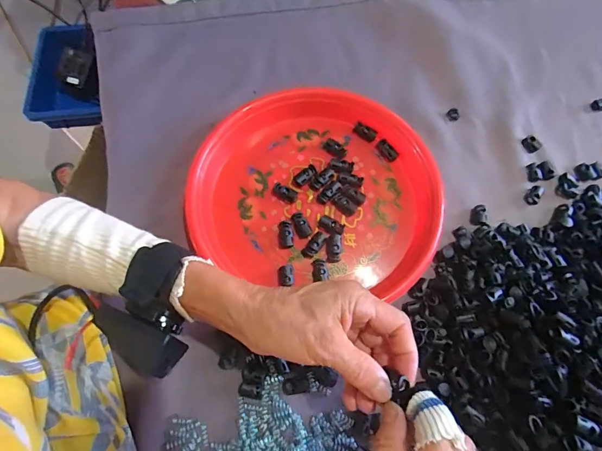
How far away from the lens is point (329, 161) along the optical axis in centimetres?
41.1

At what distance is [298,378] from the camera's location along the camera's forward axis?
13.28 inches

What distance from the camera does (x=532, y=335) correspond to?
12.40 inches

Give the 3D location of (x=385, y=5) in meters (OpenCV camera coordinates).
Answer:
(0.113, -0.294, 0.493)

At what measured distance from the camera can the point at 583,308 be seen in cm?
32.6

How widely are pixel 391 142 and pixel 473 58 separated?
169mm

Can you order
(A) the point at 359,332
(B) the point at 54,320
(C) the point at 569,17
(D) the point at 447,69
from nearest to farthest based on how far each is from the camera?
(A) the point at 359,332, (B) the point at 54,320, (D) the point at 447,69, (C) the point at 569,17

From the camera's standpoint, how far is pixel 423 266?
351 mm

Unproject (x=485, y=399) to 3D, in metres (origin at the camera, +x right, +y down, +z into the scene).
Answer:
(0.160, 0.151, 0.320)

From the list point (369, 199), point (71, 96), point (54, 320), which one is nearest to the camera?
point (54, 320)

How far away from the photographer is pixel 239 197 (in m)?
0.40

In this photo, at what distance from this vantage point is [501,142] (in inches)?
16.84

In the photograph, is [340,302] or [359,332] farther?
[359,332]

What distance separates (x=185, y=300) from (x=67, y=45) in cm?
83.5

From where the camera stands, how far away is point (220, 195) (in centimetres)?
39.5

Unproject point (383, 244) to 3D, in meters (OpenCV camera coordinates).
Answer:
(0.086, 0.020, 0.383)

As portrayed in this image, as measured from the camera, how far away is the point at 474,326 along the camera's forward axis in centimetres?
33.7

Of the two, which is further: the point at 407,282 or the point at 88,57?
the point at 88,57

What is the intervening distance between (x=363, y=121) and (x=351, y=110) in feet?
0.06

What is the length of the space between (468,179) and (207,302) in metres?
0.32

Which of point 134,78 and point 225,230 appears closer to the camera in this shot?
point 225,230

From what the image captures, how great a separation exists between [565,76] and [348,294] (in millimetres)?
447

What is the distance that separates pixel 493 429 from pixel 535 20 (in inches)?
20.16
